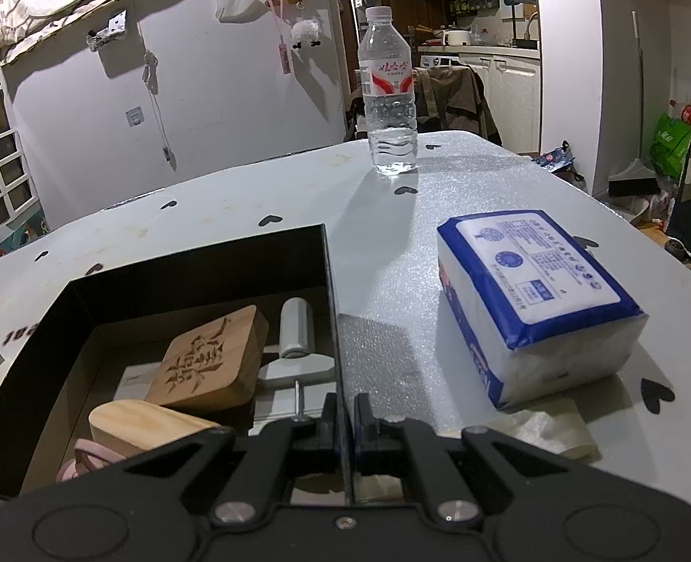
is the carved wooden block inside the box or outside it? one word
inside
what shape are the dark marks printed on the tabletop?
small hearts
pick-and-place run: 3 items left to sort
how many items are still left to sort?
3 items
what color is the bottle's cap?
The bottle's cap is white.
Checking: how far is the black box at (36, 343) from my camera right now? [mm] Digits only.
178
